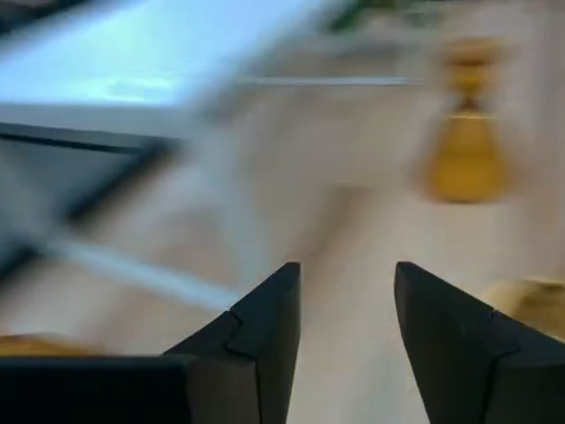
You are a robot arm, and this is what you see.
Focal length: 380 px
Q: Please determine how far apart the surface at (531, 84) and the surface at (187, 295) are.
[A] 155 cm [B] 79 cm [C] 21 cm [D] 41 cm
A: D
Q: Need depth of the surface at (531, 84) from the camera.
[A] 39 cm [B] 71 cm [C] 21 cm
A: A
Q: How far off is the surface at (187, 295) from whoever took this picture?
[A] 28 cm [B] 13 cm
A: A
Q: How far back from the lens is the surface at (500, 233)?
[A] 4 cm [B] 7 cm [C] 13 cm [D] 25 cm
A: D
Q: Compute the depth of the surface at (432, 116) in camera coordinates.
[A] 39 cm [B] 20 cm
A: A
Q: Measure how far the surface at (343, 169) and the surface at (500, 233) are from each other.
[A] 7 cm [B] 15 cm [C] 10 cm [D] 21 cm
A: B
